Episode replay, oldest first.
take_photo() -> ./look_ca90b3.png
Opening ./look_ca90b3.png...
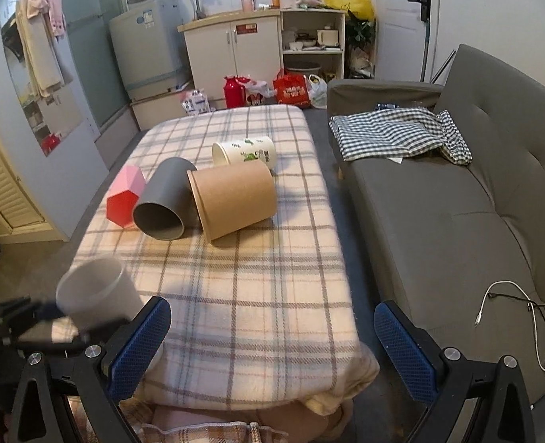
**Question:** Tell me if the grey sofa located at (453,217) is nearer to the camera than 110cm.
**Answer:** Yep

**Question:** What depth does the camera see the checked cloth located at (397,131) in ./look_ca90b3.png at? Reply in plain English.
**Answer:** The camera is 75.3cm from the checked cloth located at (397,131) in ./look_ca90b3.png.

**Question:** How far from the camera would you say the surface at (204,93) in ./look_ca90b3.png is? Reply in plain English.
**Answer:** Its depth is about 167.2cm.

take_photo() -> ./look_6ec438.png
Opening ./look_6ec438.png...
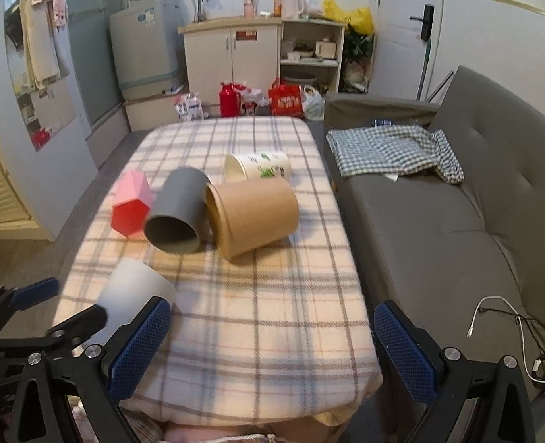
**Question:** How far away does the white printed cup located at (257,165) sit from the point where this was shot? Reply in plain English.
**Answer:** That's 32.3cm.

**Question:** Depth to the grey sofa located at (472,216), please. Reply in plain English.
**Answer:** Somewhere near 62.7cm.

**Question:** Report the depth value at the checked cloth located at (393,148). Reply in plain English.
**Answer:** Depth: 79.5cm.

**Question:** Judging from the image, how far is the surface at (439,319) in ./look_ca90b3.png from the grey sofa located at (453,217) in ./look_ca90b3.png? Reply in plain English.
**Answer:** I'd say 30.8cm.

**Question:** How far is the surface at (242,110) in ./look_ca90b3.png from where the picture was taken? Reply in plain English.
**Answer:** About 56.1cm.

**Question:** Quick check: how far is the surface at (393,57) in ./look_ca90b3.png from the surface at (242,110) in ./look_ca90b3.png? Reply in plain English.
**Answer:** ~152.8cm

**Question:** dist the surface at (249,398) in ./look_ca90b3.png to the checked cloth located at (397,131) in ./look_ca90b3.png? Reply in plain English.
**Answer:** About 88.5cm, straight-line.

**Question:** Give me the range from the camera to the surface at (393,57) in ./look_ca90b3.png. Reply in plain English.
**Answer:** Roughly 132.4cm from the viewpoint.

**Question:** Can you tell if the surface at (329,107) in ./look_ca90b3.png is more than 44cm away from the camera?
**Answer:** Yep

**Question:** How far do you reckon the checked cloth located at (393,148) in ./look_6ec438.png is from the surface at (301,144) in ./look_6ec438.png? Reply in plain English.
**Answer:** About 51.1cm.

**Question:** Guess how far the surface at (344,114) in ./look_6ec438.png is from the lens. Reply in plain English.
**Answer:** Depth: 94.6cm.

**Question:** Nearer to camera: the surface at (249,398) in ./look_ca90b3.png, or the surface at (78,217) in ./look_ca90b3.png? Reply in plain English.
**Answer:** The surface at (249,398) in ./look_ca90b3.png is nearer the lens.

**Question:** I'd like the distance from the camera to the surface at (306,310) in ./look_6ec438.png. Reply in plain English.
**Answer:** It's 24.4cm away.

